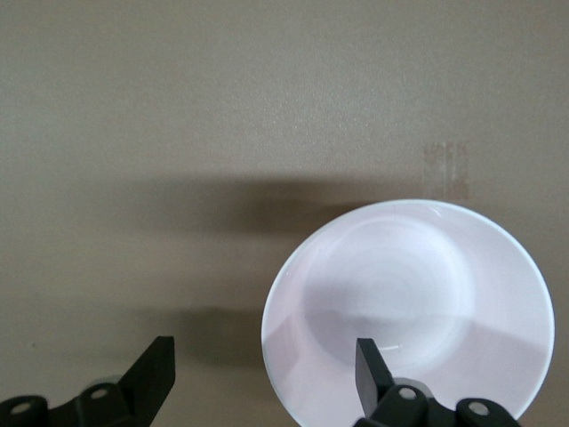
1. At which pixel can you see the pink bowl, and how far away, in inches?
(404, 303), 7.3 inches
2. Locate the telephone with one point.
I'd need a view that shows the telephone, and this one doesn't.
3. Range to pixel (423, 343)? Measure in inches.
7.4 inches.
